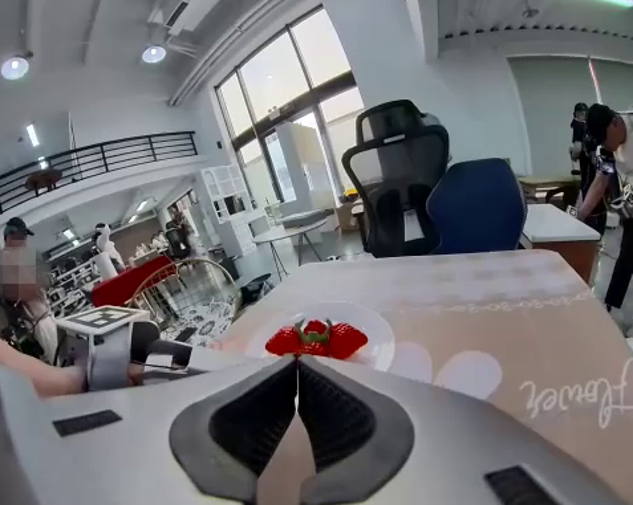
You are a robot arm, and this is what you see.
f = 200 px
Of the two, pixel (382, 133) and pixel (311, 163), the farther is pixel (311, 163).
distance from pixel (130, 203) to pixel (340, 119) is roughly 5.8 metres
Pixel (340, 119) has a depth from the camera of 3.4 metres.
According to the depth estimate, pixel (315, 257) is 2.7 metres from the camera.
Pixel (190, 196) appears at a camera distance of 5.2 metres.
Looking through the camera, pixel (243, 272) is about 2.9 metres away.
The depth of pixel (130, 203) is 4.2 metres.
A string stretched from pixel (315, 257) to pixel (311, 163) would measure 1.5 metres.
